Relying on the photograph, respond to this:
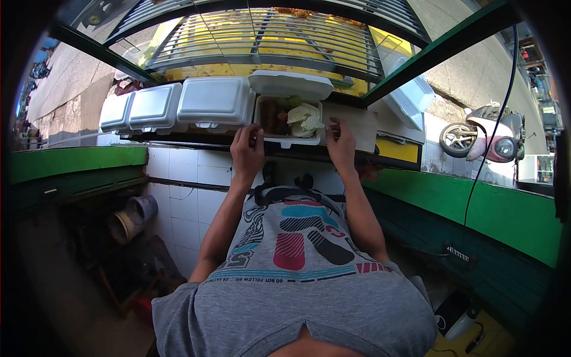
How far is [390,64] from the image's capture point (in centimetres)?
36.0

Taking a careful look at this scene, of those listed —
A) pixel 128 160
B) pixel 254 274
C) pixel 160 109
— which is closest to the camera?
pixel 254 274

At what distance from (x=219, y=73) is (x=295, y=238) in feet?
1.632

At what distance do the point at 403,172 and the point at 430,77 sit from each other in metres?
1.483

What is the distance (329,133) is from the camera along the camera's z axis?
0.440 m

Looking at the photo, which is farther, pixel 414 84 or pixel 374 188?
pixel 374 188

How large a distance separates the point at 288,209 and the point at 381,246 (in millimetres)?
234

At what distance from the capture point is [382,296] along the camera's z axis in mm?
158

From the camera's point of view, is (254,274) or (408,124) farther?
(408,124)

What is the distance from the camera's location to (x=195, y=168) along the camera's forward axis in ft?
4.289

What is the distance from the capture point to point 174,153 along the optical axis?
1.277 meters

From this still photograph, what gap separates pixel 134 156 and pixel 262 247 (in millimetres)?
1416

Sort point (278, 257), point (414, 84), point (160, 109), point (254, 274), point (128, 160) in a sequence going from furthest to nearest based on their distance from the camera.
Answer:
1. point (128, 160)
2. point (414, 84)
3. point (160, 109)
4. point (278, 257)
5. point (254, 274)

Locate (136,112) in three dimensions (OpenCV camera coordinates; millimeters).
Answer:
(-417, -174, 347)

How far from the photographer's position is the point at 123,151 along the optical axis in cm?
86.6

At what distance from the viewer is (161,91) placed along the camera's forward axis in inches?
13.87

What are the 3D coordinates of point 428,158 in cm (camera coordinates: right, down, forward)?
(137.8, -17.5, 141.2)

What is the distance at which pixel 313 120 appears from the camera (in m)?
0.455

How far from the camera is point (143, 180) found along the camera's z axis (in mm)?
1248

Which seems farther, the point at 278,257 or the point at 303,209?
the point at 303,209

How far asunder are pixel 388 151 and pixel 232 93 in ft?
1.594

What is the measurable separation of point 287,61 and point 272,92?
0.119m

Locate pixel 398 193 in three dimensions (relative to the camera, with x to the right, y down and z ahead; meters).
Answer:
(0.554, 0.088, 0.811)
